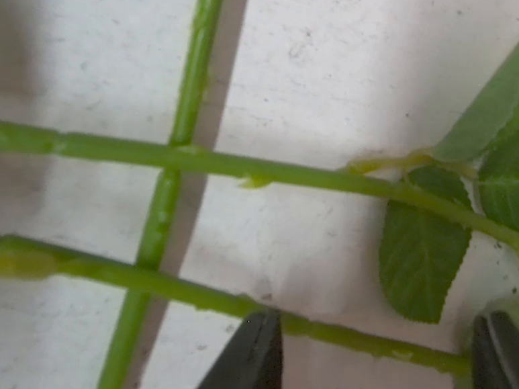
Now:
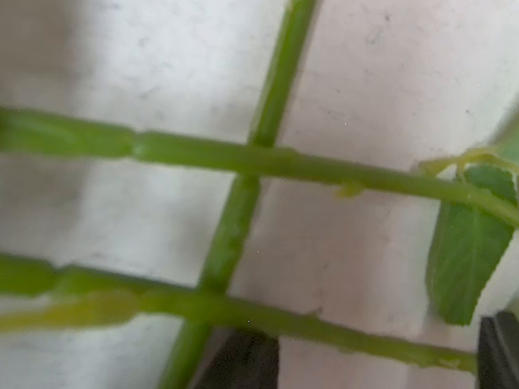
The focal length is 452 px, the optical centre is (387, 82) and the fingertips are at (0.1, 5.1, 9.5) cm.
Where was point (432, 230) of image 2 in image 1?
[380, 228]
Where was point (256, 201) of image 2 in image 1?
[190, 194]
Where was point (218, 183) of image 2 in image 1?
[150, 177]
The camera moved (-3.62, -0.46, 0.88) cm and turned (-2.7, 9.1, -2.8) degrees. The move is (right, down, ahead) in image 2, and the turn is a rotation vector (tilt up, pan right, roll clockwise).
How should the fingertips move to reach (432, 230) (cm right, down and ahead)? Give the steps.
In image 1: (380, 228)
Lens distortion: small
Corrected for the turn = (380, 228) rotated by (2.7, -9.1, 2.8) degrees = (301, 205)
Shift in x = 301 - 432 = -131 px
Pixels from centre = 301 - 387 = -86 px
Depth = (focal length × move right - pixels from centre × move ahead) / shift = (452 × (-3.62) - (-86) × 0.88) / (-131) = (-1636.24 - (-75.68)) / (-131) = -1560.56 / (-131) = 11.9 cm
Right of the camera ≈ 1.2 cm
Down from the camera ≈ 3.7 cm
From the fingertips = (right, down, depth) - fingertips = (1.2, 3.7, 11.9) - (0.1, 5.1, 9.5) = (1.1, -1.4, 2.4) cm
Is that point where the fingertips would close? no
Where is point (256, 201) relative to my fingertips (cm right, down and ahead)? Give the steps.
In image 1: (190, 194)
Lens distortion: small
Corrected for the turn = (190, 194) rotated by (2.7, -9.1, 2.8) degrees = (95, 168)
Shift in x = 95 - 256 = -161 px
Pixels from centre = 95 - 387 = -292 px
Depth = (focal length × move right - pixels from centre × move ahead) / shift = (452 × (-3.62) - (-292) × 0.88) / (-161) = (-1636.24 - (-256.96)) / (-161) = -1379.28 / (-161) = 8.6 cm
Right of the camera ≈ -2.5 cm
Down from the camera ≈ 2.1 cm
From the fingertips = (right, down, depth) - fingertips = (-2.5, 2.1, 8.6) - (0.1, 5.1, 9.5) = (-2.6, -3.0, -0.9) cm
Is that point where the fingertips would close? no
